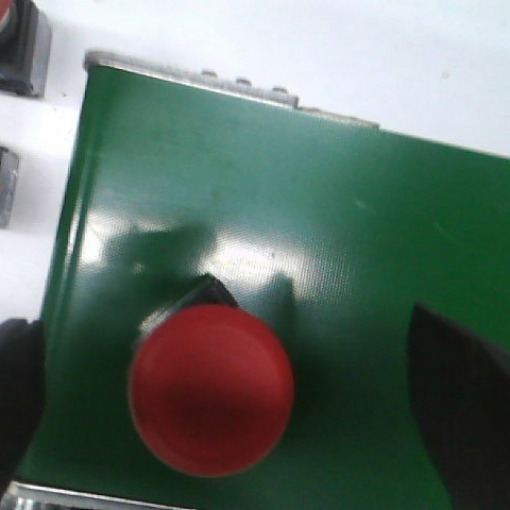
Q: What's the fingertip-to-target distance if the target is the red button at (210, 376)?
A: 4 mm
